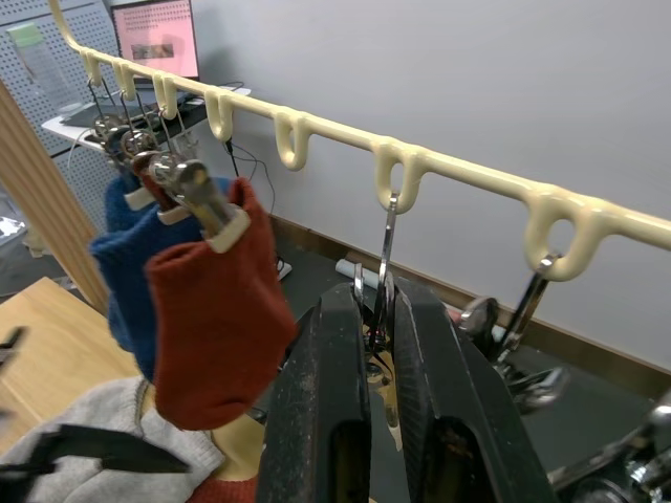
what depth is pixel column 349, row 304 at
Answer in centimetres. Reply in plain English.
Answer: Depth: 8.4 cm.
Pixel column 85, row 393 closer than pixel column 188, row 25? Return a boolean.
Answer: True
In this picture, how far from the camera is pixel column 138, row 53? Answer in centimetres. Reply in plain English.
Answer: About 119.9 cm.
